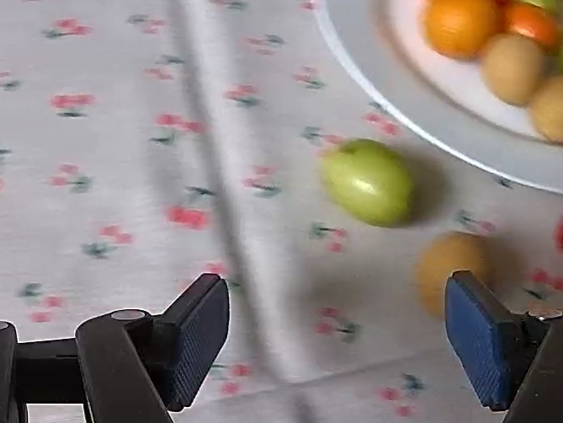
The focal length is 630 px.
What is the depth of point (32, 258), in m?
0.184
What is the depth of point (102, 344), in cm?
9.0
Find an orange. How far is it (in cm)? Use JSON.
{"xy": [458, 22], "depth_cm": 25.9}
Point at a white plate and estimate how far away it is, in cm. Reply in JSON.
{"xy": [439, 98], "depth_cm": 25.5}
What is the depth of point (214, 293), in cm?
13.0
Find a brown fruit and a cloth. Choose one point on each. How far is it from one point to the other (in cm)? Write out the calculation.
Brown fruit: pixel (448, 254), depth: about 19.1 cm
Cloth: pixel (42, 94), depth: about 22.8 cm
Offset in the image plane: about 16.1 cm
Depth offset = 22.8 - 19.1 = 3.7 cm
Distance = sqrt(offset in the image plane^2 + depth offset^2) = sqrt(16.1^2 + 3.7^2) = 16.5 cm
